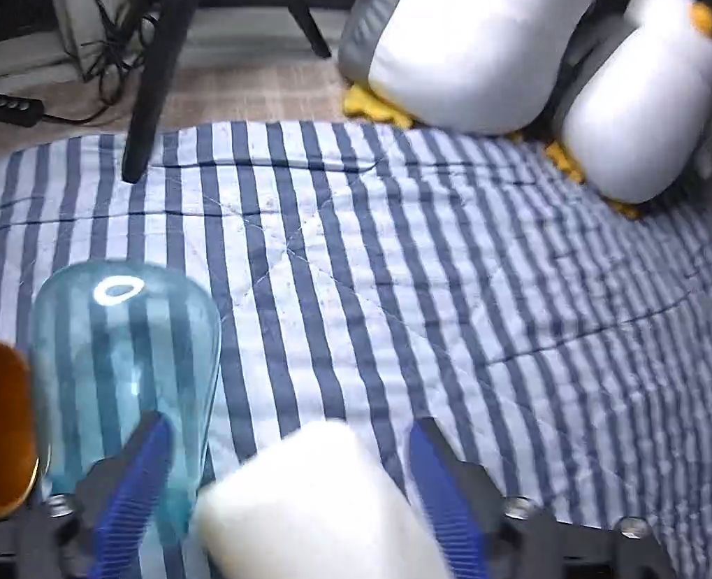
<question>Quick one: depth of the point at (365, 36)? No need to be exact.</question>
<answer>291 mm</answer>
<question>Let me know the depth of the white cup near (337, 570). No need to be exact.</question>
<answer>113 mm</answer>
<question>How far is the point at (430, 408) beyond the point at (209, 312) as seen from the camera? No need to be exact.</question>
<answer>52 mm</answer>
